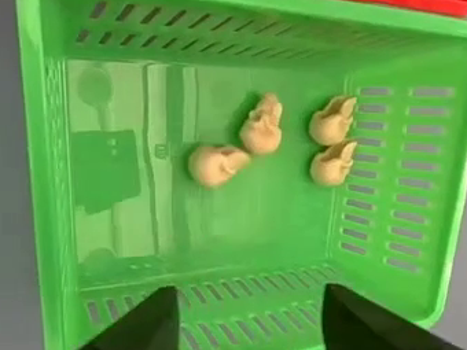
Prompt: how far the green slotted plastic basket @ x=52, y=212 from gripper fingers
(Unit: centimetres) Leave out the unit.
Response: 5.4

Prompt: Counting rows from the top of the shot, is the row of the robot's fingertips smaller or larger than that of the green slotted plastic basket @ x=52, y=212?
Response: larger

